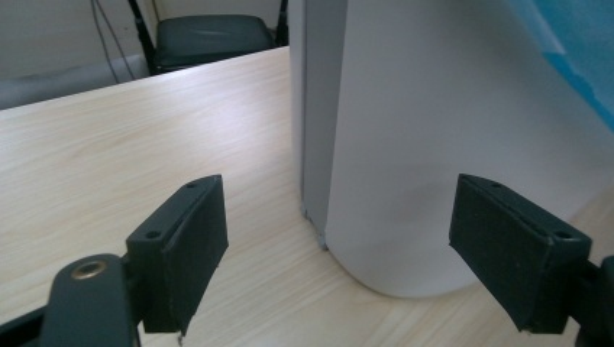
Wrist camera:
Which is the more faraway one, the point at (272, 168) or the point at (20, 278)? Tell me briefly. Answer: Probably the point at (272, 168).
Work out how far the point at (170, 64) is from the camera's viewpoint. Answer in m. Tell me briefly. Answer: Maybe 0.94 metres.
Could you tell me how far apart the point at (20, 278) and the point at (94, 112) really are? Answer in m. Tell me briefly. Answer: It comes to 0.19 metres.
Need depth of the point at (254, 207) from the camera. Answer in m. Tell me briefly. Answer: The depth is 0.25 metres.
